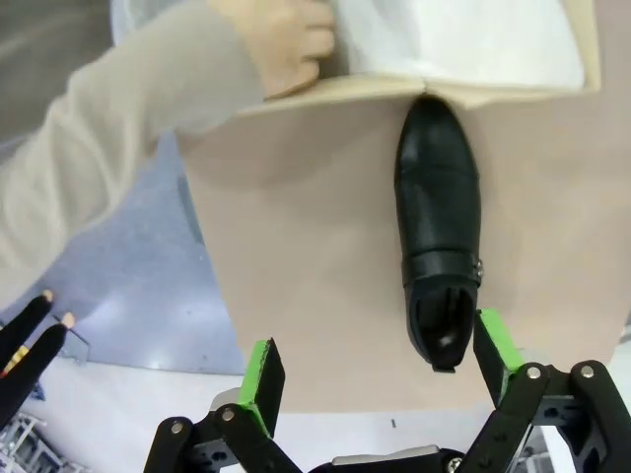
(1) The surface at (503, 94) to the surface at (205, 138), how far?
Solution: 29.5 cm
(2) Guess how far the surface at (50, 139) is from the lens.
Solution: 15.6 cm
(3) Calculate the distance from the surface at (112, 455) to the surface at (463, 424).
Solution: 325.2 cm
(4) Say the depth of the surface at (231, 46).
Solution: 17.4 cm
